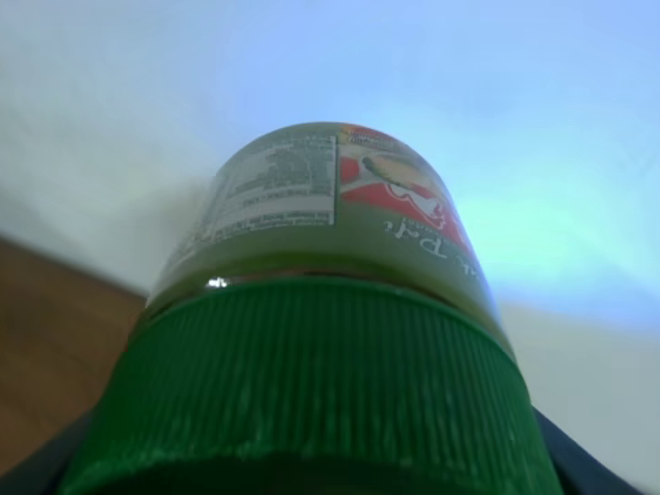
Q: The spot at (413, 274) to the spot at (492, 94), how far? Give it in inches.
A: 4.6 inches
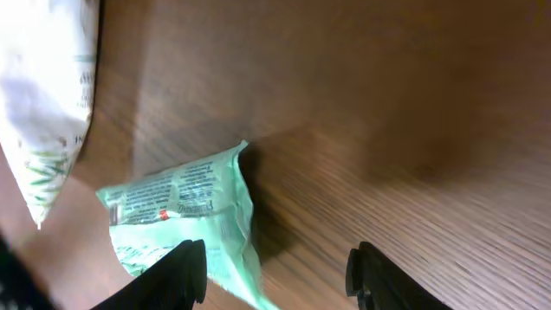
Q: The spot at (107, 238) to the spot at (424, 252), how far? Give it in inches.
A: 9.8 inches
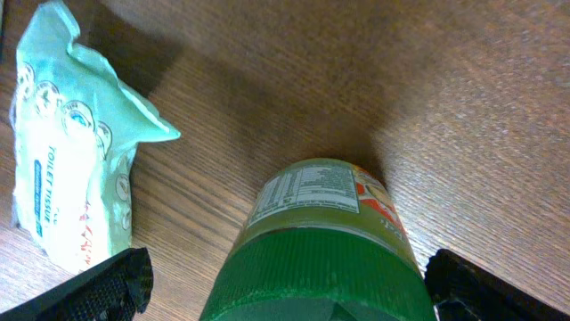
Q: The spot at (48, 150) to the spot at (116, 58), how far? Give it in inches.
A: 2.0 inches
